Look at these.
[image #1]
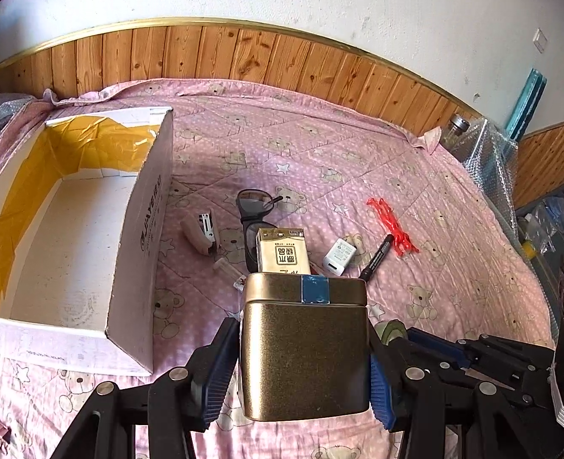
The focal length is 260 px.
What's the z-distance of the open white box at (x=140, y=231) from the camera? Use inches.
8.3
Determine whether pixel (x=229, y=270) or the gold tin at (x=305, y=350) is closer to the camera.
gold tin at (x=305, y=350)
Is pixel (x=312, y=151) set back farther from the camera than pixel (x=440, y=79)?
no
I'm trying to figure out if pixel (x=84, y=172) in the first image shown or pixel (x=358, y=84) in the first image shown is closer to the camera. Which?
pixel (x=84, y=172) in the first image shown
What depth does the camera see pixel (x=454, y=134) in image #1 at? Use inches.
27.3
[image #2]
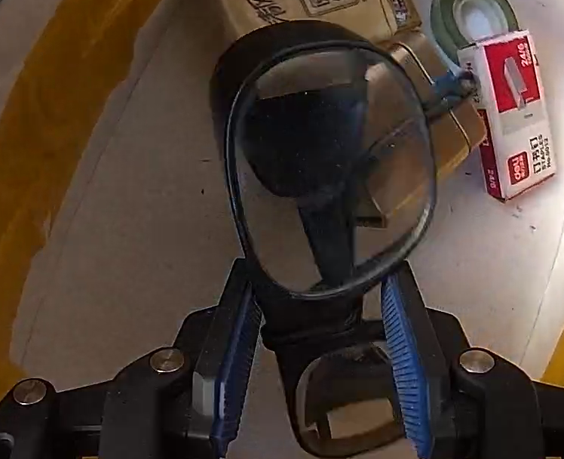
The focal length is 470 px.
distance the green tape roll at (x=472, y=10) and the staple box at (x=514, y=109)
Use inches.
2.2
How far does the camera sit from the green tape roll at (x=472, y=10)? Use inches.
7.5
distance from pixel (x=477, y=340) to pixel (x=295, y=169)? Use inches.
5.9
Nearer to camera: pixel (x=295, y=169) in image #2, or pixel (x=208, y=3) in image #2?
pixel (x=295, y=169) in image #2
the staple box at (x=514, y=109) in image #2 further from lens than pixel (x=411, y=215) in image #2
yes
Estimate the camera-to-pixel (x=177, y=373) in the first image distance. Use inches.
2.9
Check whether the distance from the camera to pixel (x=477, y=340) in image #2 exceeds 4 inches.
yes
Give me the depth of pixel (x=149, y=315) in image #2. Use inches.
6.7
